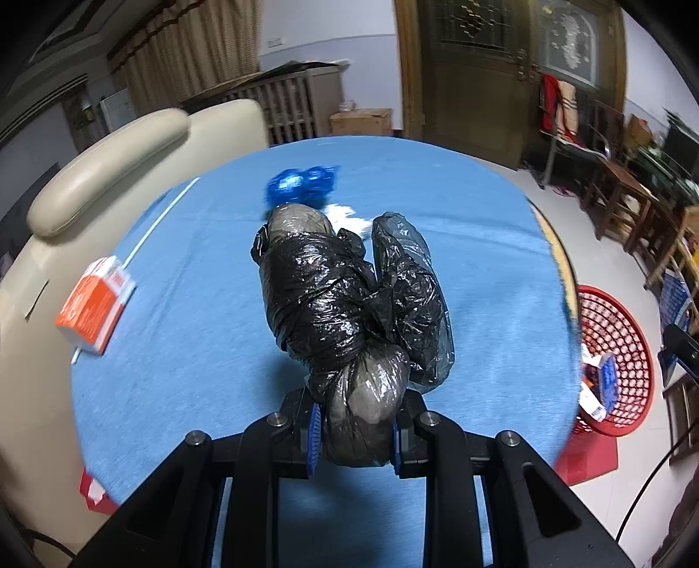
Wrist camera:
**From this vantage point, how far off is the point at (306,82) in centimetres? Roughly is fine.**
around 148 cm

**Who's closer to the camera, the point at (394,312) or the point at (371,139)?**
the point at (394,312)

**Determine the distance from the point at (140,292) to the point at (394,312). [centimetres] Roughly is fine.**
around 40 cm

